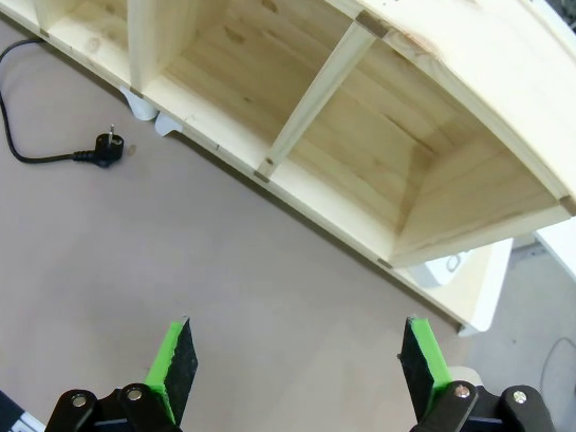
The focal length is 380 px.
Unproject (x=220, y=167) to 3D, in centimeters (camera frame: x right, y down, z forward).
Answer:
(-8.9, -6.4, 49.7)

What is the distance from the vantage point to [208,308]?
0.443m

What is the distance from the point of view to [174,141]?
487mm

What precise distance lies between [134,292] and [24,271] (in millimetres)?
144

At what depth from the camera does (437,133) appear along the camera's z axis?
1.588 feet

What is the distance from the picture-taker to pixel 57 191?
0.421 m

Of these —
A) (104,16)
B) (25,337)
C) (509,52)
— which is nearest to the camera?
(509,52)

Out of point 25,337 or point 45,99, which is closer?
point 25,337

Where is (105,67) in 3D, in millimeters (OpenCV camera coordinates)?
(-226, -185, 413)

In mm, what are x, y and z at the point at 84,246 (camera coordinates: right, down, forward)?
(-245, 36, 416)

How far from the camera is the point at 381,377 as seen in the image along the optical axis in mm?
487

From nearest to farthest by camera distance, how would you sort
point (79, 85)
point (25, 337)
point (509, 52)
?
point (509, 52), point (25, 337), point (79, 85)

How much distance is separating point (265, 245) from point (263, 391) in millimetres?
184

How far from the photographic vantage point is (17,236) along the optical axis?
1.283ft

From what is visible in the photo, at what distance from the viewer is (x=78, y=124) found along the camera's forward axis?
45.1 cm

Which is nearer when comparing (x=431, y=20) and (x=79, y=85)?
(x=431, y=20)

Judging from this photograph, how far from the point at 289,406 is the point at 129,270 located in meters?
0.257

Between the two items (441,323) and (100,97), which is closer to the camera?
(100,97)

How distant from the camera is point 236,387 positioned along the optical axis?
0.428 m

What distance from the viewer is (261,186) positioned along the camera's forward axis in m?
0.467

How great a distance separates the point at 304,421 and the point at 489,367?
159.9 centimetres

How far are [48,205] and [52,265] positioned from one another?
0.076 meters

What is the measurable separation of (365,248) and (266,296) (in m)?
0.136
